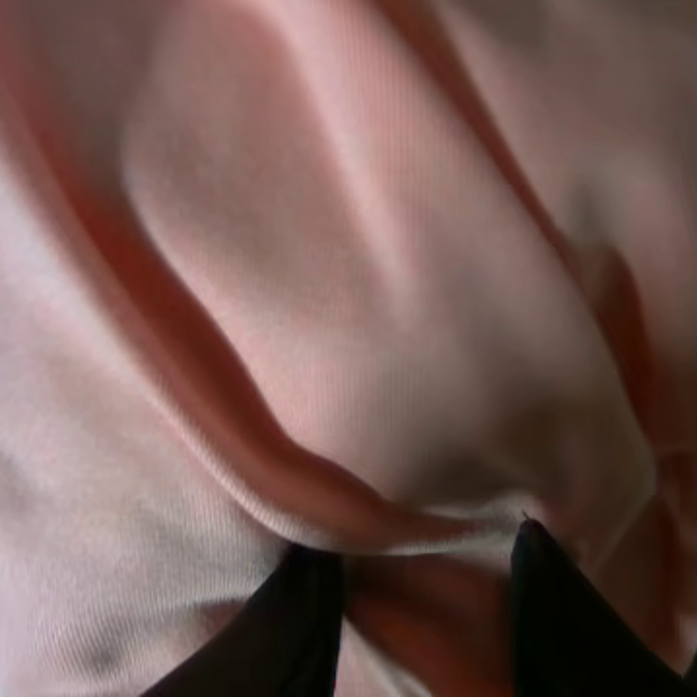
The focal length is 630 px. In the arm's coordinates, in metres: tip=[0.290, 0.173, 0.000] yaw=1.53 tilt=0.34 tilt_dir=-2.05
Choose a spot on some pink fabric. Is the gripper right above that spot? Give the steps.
Pink fabric: pixel (356, 276)
Where the gripper would land: (426, 571)
Gap right in the image ~ -0.012 m
Gap up in the image ~ 0.045 m
Image right, in the arm's axes = (cos(yaw), sin(yaw)) = (cos(1.53), sin(1.53)) = (0.041, 0.999)
Image up, in the arm's axes = (-sin(yaw), cos(yaw)) = (-0.999, 0.041)
Move = gap right * image right + gap up * image up = -0.012 * (0.041, 0.999) + 0.045 * (-0.999, 0.041) = (-0.045, -0.010) m
Goal = tip + move = (0.290, 0.173) + (-0.045, -0.010) = (0.245, 0.163) m
Distance to move = sqrt((-0.045)**2 + (-0.010)**2) = 0.046 m
Lined up (within 0.02 m)? 0.046 >= 0.02, so no
